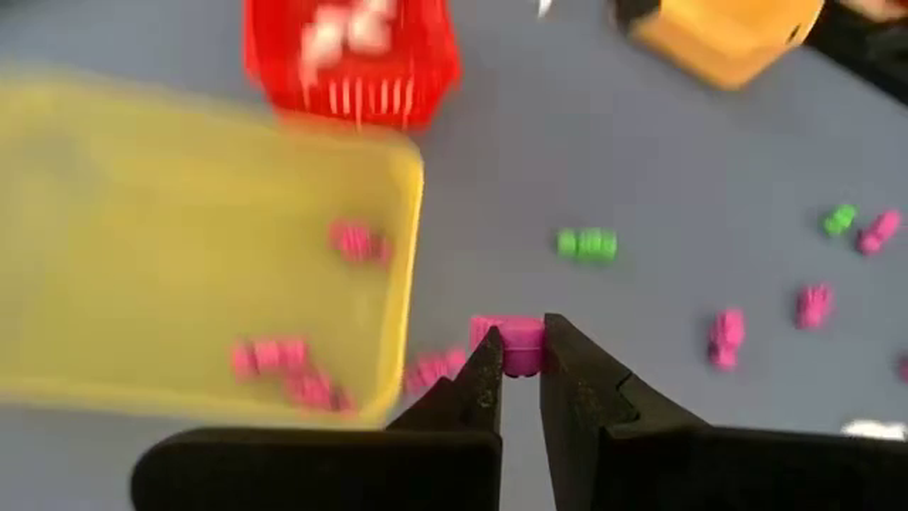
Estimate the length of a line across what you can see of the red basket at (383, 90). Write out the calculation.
Physical size: about 11.2 cm
Opposite edges: (244, 64), (460, 64)
Apparent size = 460 - 244 = 216 px
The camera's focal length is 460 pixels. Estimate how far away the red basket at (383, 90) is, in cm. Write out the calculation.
Distance = focal length * physical size / apparent size = 460 * 11.2 / 216 = 23.9 cm
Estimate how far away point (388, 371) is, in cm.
22.1
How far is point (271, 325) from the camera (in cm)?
23.1
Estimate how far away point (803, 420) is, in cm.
27.0
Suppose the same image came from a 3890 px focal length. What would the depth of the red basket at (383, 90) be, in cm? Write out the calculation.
Distance = focal length * physical size / apparent size = 3890 * 11.2 / 216 = 201.7 cm
